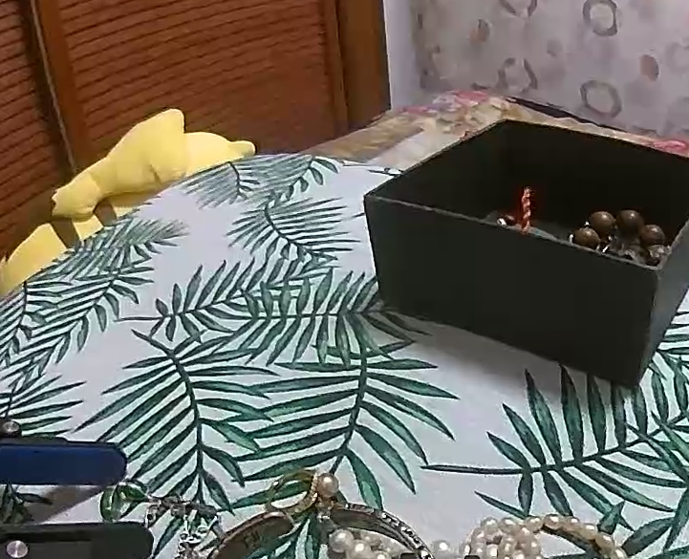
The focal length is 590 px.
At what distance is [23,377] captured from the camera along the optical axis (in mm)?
295

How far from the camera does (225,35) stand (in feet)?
3.735

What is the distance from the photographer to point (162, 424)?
23.9cm

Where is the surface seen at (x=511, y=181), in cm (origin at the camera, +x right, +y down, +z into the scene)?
(9.4, -6.0, 33.1)

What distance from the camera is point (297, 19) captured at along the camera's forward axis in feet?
4.196

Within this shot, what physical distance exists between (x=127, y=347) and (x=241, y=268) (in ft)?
0.264

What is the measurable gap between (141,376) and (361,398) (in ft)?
0.370

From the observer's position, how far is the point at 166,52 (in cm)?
104.1

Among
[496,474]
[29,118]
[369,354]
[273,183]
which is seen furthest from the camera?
[29,118]

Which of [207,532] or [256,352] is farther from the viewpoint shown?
[256,352]

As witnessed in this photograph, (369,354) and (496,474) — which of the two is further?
(369,354)

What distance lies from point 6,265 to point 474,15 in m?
1.948

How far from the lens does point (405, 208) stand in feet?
0.787

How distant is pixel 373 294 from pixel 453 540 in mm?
145

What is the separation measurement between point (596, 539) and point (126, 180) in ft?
2.348

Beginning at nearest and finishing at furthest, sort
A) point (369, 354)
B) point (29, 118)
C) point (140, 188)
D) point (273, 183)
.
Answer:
1. point (369, 354)
2. point (273, 183)
3. point (140, 188)
4. point (29, 118)

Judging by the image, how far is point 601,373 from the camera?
0.211 meters

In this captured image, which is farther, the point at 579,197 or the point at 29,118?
the point at 29,118

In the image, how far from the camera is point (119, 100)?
0.992m

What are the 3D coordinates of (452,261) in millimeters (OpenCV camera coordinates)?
(43, -8, 236)

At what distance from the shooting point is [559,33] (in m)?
1.918

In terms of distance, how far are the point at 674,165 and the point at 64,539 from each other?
1.010ft

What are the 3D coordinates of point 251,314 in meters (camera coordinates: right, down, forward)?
(-0.046, 0.017, 0.295)
